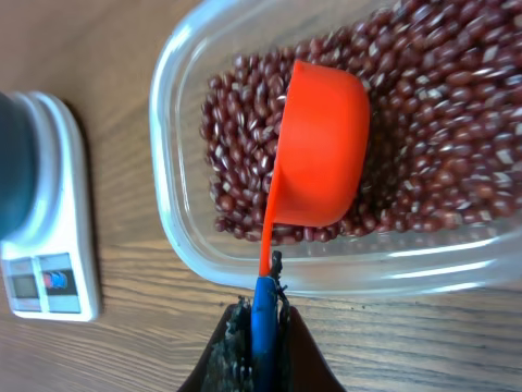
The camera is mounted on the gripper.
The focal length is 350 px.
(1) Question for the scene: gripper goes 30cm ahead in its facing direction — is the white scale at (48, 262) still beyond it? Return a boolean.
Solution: False
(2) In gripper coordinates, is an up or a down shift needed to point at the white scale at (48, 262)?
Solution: Down
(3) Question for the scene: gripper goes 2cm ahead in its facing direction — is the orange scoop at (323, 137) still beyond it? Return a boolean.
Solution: True
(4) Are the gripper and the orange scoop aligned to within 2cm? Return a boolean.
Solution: False
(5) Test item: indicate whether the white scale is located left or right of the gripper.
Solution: left
